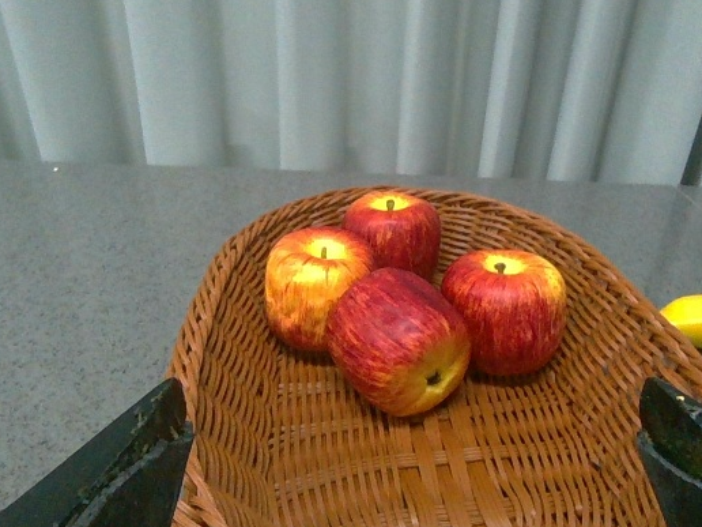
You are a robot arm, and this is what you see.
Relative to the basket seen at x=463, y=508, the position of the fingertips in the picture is higher.
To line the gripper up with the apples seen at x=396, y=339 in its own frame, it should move 1 cm right and 8 cm down.
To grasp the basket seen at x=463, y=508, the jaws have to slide right.
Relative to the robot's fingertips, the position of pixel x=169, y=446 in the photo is lower.
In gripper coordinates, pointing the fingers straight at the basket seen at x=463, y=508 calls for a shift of 4 cm right and 14 cm down.
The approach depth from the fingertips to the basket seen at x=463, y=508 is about 8 cm.
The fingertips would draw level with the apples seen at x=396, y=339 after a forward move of 13 cm.
